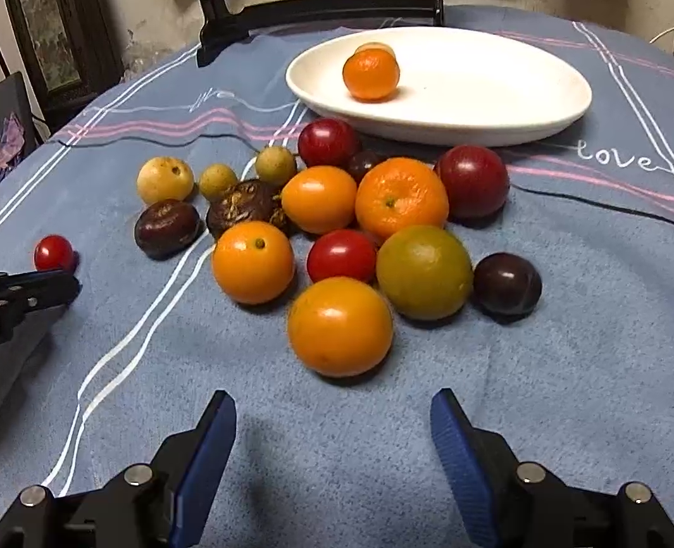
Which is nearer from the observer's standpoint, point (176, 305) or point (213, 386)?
point (213, 386)

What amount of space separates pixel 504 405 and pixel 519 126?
0.16 meters

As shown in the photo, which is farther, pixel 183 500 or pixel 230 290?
pixel 230 290

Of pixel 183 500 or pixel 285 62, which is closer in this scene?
pixel 183 500

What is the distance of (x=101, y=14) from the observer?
106.9 centimetres

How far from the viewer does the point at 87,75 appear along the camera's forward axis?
3.846 feet

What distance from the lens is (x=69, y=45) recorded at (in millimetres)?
1092

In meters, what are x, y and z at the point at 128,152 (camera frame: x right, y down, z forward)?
(-0.196, -0.118, 0.318)

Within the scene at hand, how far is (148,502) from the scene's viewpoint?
2.50 inches

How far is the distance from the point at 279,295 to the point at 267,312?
11 mm

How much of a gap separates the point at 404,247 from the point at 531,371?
2.79 inches

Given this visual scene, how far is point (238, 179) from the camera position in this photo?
0.25m

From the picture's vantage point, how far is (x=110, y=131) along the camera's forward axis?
36.7 cm

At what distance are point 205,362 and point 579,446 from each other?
0.506ft

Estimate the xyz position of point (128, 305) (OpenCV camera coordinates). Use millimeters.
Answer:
(-113, 16, 189)

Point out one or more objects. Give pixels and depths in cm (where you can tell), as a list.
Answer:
- thin black cord (658,218)
- tomato (53,252): 20.5 cm
- white plate (500,88): 29.6 cm

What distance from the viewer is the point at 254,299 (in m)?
0.17

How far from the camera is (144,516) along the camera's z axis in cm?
5.9
